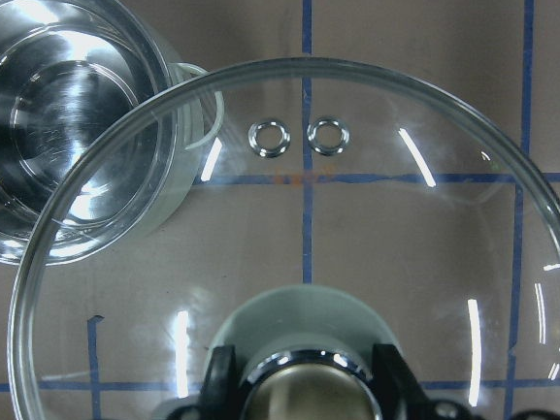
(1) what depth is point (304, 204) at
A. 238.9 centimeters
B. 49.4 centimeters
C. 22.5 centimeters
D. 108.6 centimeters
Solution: B
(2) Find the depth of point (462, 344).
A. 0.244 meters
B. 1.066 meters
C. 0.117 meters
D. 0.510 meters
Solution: D
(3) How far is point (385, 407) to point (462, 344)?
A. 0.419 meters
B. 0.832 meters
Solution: A
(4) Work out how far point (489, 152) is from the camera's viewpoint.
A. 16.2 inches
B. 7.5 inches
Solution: B
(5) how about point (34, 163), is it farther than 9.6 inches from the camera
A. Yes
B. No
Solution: A
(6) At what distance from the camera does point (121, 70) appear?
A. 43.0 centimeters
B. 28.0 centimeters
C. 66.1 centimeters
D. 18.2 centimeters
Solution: A
